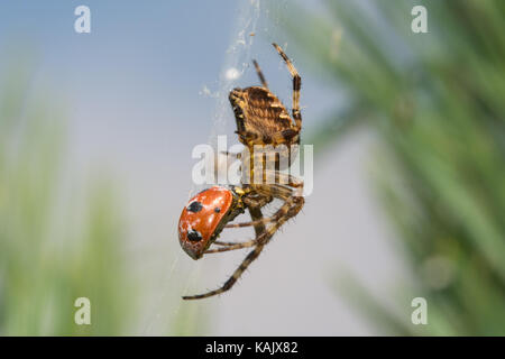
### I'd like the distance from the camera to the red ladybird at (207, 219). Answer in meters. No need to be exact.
0.08m

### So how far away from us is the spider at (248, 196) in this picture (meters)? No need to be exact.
0.09m

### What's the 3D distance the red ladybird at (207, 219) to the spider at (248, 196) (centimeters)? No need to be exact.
1cm

